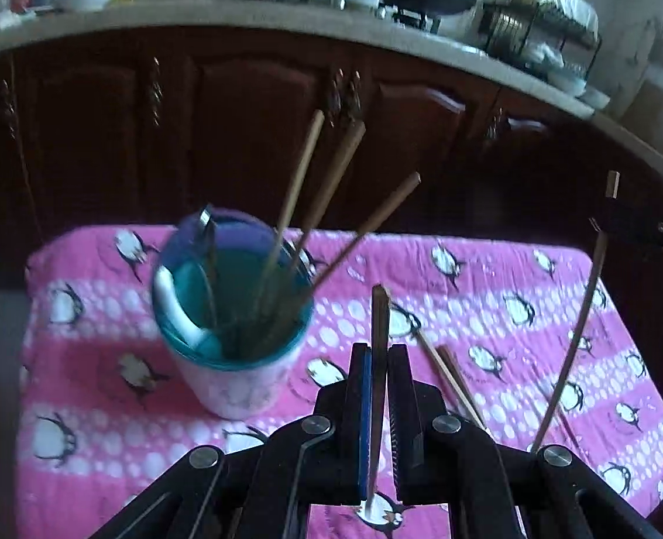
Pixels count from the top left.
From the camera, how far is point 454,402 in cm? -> 34.3 cm or so.
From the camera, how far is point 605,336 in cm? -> 44.9 cm or so.
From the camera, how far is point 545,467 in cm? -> 5.6 cm or so.
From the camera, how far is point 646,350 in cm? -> 69.2 cm or so.
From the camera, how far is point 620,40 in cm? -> 101.5 cm or so.
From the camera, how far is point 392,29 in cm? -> 62.6 cm or so.
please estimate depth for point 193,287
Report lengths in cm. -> Its depth is about 27.4 cm.
